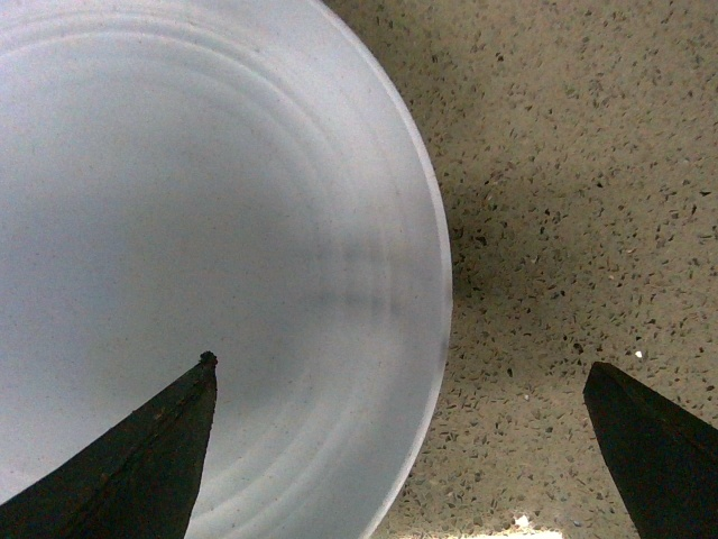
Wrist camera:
From the camera's point of view, which is nearer: the light blue plate located at (203, 191) or point (668, 475)? Return JSON. -> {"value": "point (668, 475)"}
Looking at this photo, what's the depth of point (293, 451), in inches? Return JSON. -> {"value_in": 5.6}
Which lies at a shorter distance from the camera: point (178, 469) or point (168, 57)? Return JSON. -> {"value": "point (178, 469)"}
which is nearer, point (642, 509) or point (650, 323)
Return JSON. -> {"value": "point (642, 509)"}
I'd like the distance from the camera to point (323, 520). Use inches. Return JSON. -> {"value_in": 5.1}
Straight-line distance, point (642, 509) to the light blue plate located at (203, 191), in inches? Return JSON. -> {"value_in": 5.6}
Please determine how far apart point (668, 475) and point (168, 57) are. Use inches. Return JSON. -> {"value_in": 6.8}
